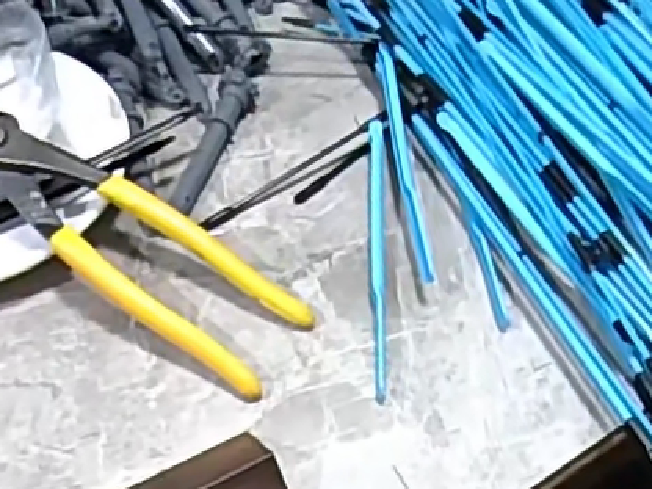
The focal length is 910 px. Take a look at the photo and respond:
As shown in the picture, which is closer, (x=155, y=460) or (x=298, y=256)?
(x=155, y=460)

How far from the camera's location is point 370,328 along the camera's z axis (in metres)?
0.391

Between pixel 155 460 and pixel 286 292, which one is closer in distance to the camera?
pixel 155 460

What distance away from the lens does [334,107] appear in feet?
1.571

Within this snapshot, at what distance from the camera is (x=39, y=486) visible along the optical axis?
34.6cm

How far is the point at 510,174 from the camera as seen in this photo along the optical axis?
42.2cm

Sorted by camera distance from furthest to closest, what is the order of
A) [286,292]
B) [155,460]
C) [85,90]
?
[85,90], [286,292], [155,460]

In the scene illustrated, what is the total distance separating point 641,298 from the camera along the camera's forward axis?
0.384 m

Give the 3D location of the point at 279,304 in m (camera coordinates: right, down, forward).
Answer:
(-0.020, 0.026, 0.386)

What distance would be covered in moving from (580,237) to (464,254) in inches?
2.03

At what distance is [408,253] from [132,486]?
0.519 feet

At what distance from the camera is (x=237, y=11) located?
1.710ft

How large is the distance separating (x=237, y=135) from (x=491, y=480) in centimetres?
21.3

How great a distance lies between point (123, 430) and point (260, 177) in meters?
0.146

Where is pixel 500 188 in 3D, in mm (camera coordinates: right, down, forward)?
(81, -26, 420)

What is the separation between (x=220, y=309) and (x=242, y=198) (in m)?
0.065

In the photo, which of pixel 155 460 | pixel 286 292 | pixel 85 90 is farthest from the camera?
pixel 85 90

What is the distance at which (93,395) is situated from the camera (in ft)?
1.213

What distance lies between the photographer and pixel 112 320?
39.2 centimetres

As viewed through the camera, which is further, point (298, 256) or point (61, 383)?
point (298, 256)

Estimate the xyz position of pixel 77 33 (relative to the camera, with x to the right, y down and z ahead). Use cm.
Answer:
(-12.7, -10.8, 46.5)

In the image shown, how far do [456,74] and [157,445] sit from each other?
0.745ft

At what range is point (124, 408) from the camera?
36.6 cm
